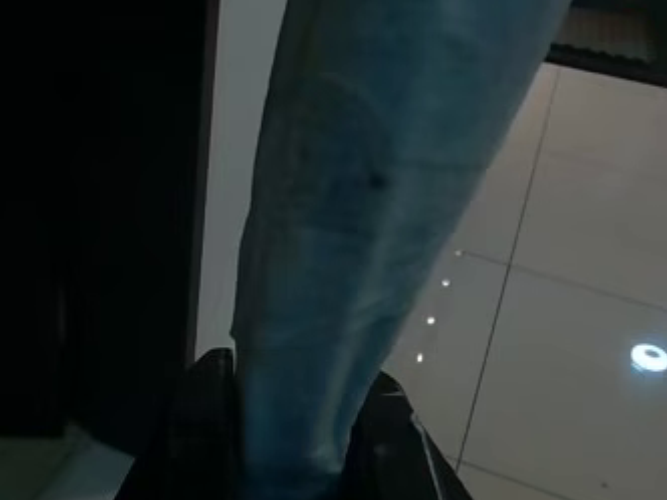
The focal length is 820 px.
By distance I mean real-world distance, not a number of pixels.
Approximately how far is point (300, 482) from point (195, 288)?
0.794 m

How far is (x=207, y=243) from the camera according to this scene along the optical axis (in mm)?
854

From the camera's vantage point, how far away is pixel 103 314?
89.5 cm

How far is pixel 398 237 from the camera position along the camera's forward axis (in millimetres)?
66

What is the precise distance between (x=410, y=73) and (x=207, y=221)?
786mm

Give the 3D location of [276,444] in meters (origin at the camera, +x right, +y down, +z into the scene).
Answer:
(-0.006, 0.018, 0.076)

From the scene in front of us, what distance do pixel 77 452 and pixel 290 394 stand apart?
1016 millimetres

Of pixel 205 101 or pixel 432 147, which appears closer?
pixel 432 147

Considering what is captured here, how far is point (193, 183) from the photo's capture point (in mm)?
794

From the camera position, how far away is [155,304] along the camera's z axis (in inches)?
34.33

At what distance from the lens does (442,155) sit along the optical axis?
0.065 metres

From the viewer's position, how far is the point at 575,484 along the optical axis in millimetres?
1043

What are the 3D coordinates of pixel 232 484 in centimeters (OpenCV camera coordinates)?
(-1.0, 2.2, 7.6)

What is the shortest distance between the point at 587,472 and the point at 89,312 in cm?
65.1

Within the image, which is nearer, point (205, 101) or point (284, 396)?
point (284, 396)

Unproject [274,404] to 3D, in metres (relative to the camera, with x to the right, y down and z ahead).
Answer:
(-0.006, 0.014, 0.074)

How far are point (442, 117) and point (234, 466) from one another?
0.038 meters

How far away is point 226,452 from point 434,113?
0.036 m

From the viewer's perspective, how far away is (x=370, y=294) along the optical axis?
6.8cm

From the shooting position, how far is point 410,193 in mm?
65
